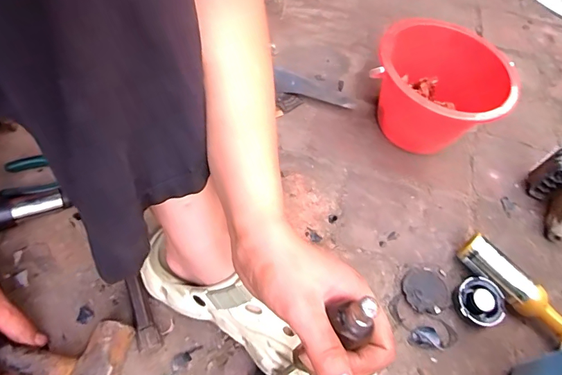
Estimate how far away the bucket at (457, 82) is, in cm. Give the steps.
Opposite edges: (371, 76), (519, 76)
Physical size ~ 21.2 cm
Size in pixels = 519 - 371 = 148 px
Focal length ~ 410 px
Depth = focal length * physical size / size in pixels = 410 * 21.2 / 148 = 58.7 cm
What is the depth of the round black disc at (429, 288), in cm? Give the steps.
Opposite edges: (401, 291), (450, 291)
Physical size ~ 5.8 cm
Size in pixels = 450 - 401 = 49 px
Depth = focal length * physical size / size in pixels = 410 * 5.8 / 49 = 48.5 cm
